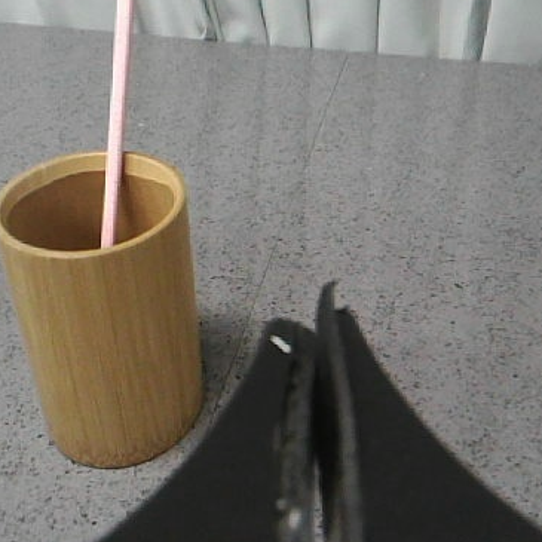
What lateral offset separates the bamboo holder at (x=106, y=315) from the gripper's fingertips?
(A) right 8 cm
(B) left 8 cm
(B) left 8 cm
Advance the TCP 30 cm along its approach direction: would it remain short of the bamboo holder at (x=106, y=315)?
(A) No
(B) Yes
(A) No
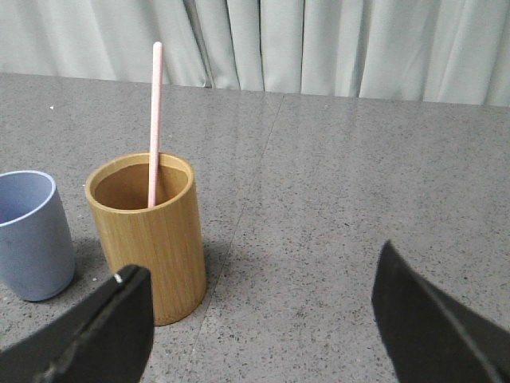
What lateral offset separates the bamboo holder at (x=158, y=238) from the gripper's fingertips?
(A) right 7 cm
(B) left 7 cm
(B) left 7 cm
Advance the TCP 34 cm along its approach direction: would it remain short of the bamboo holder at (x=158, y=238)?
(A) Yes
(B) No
(B) No
